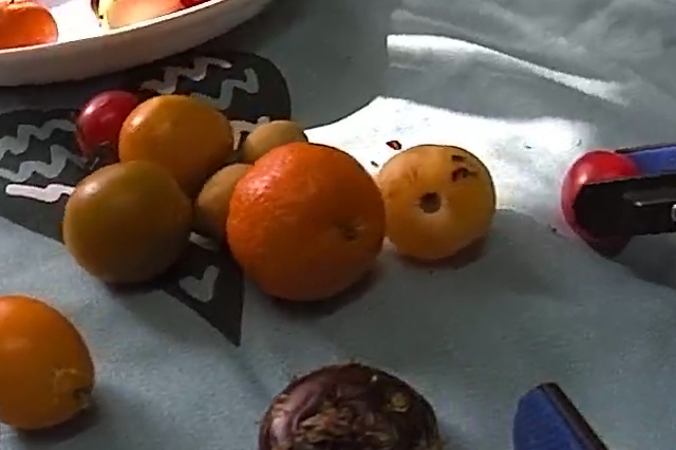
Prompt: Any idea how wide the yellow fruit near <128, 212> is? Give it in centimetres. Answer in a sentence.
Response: In reality, the yellow fruit near <128, 212> is 3.9 cm wide.

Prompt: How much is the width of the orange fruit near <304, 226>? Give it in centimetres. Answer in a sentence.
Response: The orange fruit near <304, 226> has a width of 4.4 cm.

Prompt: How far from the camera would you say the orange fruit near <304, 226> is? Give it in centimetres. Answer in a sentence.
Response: The orange fruit near <304, 226> appears at a camera distance of 17.2 cm.

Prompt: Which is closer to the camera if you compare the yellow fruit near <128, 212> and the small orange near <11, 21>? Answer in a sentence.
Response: Of the yellow fruit near <128, 212> and the small orange near <11, 21>, the one in front from the camera's view is the yellow fruit.

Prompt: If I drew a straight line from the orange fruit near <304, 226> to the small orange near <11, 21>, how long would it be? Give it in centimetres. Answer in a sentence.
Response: Between the orange fruit near <304, 226> and the small orange near <11, 21>, the distance is 18.6 cm.

